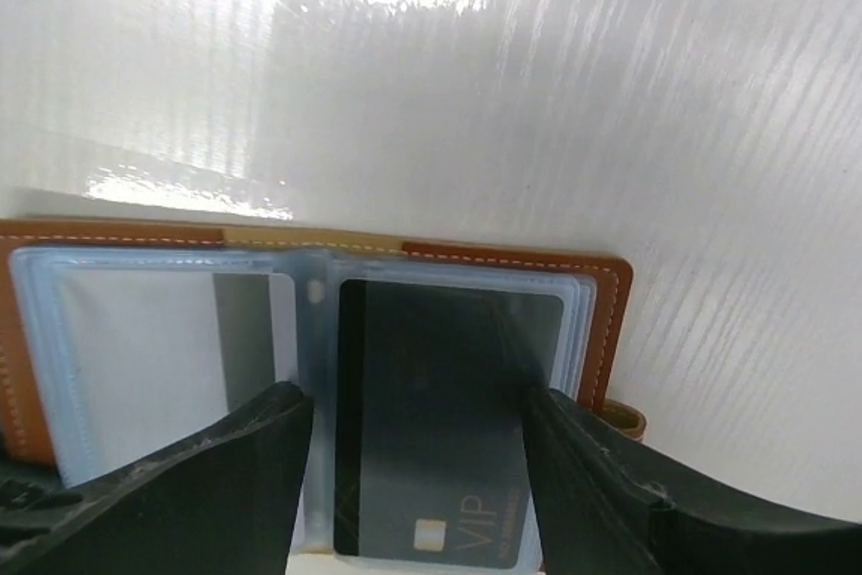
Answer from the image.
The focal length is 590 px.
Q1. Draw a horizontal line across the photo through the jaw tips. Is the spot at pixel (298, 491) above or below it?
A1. below

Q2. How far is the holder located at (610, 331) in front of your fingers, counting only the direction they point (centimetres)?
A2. 2cm

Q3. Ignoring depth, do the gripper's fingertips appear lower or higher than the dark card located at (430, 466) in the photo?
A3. higher

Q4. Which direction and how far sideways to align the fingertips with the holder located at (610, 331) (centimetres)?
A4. 5cm to the right

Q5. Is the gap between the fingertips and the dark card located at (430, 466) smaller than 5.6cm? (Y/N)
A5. Y

